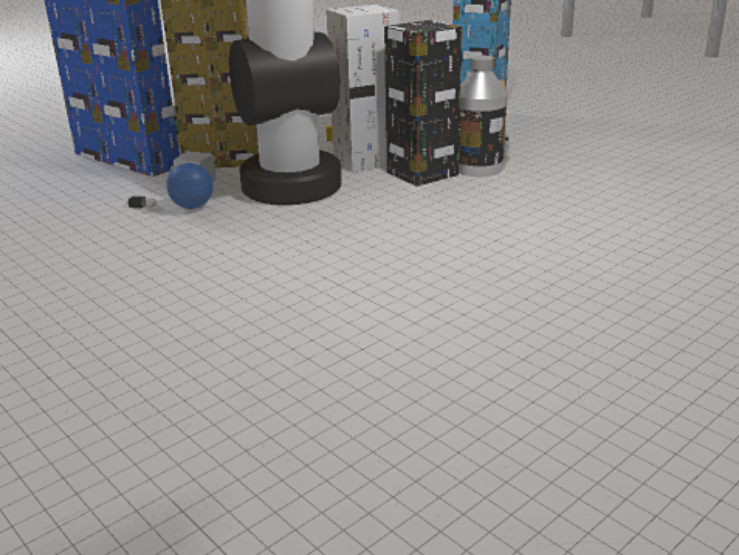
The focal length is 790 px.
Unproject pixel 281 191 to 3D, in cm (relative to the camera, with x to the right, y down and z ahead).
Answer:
(-11.0, -10.7, 97.9)

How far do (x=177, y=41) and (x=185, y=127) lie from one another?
117 mm

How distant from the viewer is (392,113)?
3.404 ft

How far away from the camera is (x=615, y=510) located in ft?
1.65

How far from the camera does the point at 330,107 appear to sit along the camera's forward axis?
98.7 centimetres

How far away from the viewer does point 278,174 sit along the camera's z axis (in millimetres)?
991

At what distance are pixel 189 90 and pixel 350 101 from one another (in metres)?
0.22

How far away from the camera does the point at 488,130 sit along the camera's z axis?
1037 millimetres

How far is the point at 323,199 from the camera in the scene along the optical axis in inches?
39.63

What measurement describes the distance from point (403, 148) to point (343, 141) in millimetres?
105

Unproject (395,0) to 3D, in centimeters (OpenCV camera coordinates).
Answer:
(8.8, -91.9, 261.5)

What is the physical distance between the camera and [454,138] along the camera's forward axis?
41.12 inches

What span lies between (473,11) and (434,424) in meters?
0.82

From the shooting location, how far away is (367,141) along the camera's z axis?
1085 mm

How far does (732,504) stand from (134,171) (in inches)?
35.03

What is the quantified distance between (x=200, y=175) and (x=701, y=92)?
972mm

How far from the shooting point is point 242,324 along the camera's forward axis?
2.386 feet

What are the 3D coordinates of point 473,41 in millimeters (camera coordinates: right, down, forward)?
(163, -371, 1234)
